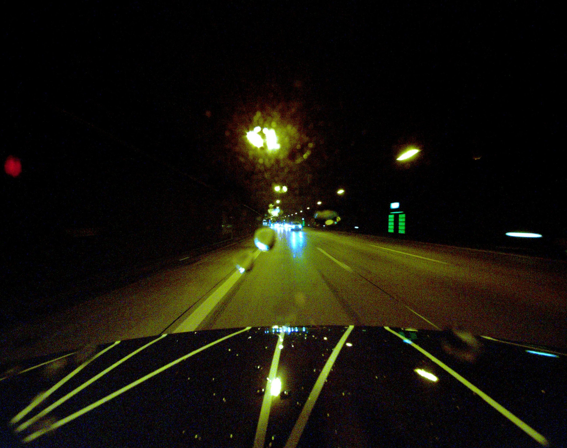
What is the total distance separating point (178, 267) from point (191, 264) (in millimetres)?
900

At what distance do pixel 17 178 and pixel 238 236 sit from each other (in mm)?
19641

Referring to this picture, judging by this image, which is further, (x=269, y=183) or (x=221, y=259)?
(x=269, y=183)

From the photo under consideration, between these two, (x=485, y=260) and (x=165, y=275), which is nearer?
(x=165, y=275)

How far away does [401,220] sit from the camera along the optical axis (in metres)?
18.2

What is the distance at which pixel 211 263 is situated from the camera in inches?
352

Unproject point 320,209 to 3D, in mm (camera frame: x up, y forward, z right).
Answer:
(3948, 46800, 8484)

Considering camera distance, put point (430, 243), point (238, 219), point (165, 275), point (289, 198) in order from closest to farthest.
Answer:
point (165, 275)
point (430, 243)
point (238, 219)
point (289, 198)

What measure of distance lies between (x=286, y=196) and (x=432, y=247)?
1669 cm

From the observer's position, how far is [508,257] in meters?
8.55

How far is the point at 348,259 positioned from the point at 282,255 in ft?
11.2

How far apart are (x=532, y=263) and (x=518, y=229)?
2.70m

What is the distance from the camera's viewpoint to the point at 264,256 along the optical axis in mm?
10274

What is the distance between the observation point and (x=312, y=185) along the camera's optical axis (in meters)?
17.4

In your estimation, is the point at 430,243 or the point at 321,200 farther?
the point at 321,200

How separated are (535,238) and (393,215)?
11023mm

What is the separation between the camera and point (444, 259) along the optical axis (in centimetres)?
846

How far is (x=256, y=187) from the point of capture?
18751 millimetres

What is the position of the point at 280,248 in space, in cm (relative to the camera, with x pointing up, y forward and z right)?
(-151, 1331, -24)

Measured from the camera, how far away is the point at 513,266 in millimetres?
6902

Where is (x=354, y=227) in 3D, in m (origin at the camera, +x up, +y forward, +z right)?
(-0.18, 30.13, 10.51)

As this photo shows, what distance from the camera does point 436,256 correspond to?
30.7ft

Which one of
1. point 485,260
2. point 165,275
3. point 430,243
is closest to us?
point 165,275
